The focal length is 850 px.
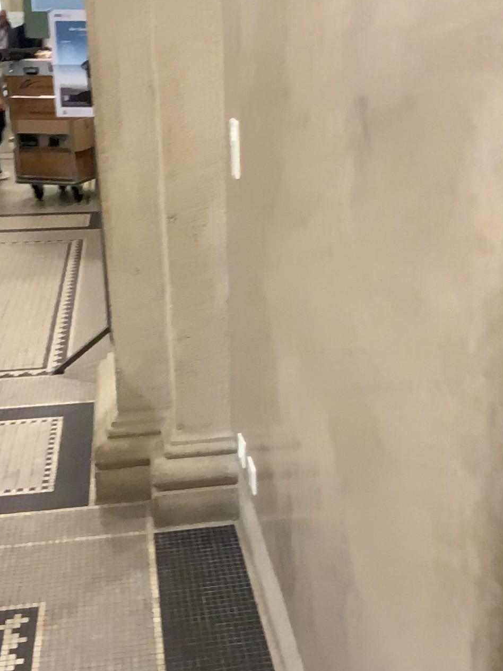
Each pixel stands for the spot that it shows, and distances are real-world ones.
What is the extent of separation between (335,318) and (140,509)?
164 centimetres

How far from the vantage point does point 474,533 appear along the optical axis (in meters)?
0.75

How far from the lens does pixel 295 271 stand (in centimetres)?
153

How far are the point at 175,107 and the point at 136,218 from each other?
14.8 inches

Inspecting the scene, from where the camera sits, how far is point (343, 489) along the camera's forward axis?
1286 mm

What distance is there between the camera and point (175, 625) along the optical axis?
86.8 inches

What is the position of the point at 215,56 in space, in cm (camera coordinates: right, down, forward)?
(-9, -74, 226)

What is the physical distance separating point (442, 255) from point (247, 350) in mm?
1426

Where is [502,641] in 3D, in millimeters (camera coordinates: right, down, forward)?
(224, 273, 752)

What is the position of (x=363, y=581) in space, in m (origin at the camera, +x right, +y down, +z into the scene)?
(0.16, 0.35, 1.19)

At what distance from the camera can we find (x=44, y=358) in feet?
13.2

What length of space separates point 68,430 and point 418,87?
2638 mm

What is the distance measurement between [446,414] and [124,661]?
154 cm

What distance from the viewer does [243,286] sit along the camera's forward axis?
7.19ft

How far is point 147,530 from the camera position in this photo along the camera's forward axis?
8.62ft

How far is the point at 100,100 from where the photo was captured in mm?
2476

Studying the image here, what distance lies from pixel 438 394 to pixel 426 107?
0.28m

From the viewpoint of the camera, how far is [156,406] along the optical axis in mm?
2713
